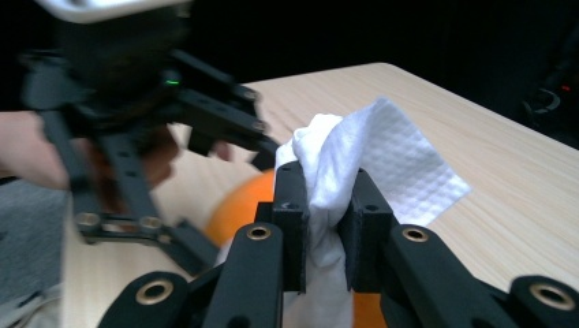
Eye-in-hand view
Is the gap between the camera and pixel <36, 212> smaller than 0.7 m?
no

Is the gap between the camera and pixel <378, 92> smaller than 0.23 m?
no

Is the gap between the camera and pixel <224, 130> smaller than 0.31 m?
yes

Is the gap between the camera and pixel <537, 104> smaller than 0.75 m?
no

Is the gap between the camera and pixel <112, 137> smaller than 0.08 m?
no

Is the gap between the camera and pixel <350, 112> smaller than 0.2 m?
no

